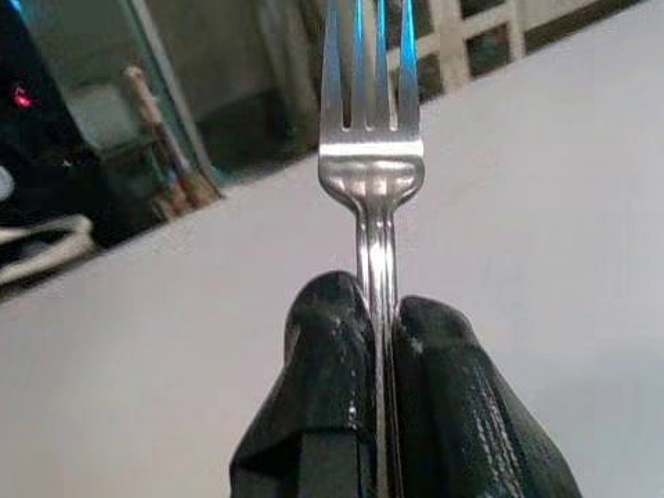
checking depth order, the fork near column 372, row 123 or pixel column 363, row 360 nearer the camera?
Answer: Pixel column 363, row 360.
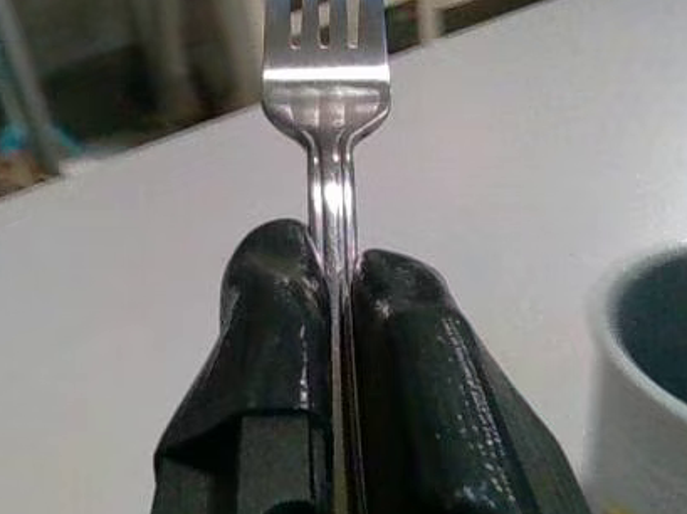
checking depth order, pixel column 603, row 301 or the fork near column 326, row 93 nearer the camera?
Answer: The fork near column 326, row 93.
